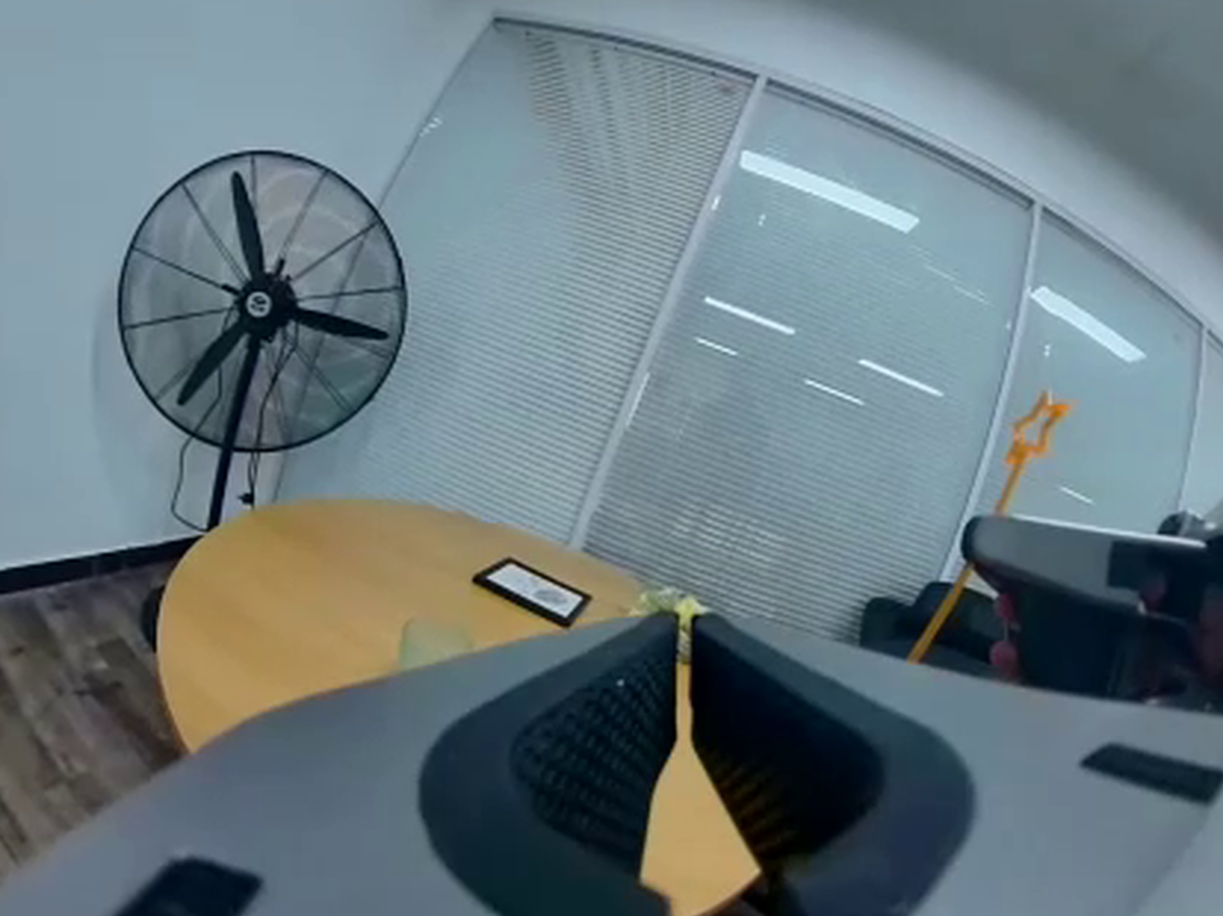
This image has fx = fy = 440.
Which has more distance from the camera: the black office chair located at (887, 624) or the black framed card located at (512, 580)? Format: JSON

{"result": "black office chair"}

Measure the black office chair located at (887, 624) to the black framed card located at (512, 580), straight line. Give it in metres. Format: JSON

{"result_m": 1.003}

